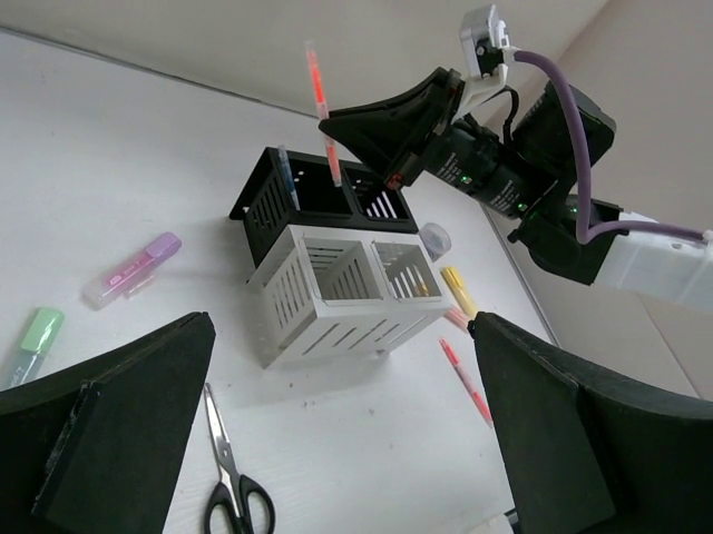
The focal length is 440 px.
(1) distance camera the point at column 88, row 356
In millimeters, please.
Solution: Approximately 397mm
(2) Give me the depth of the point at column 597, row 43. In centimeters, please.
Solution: Approximately 84.7cm
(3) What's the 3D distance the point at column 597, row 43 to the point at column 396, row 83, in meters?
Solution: Approximately 0.410m
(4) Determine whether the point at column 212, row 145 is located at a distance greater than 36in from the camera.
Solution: No
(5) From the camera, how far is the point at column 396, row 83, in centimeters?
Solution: Approximately 82.4cm
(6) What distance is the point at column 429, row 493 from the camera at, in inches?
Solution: Approximately 20.3in
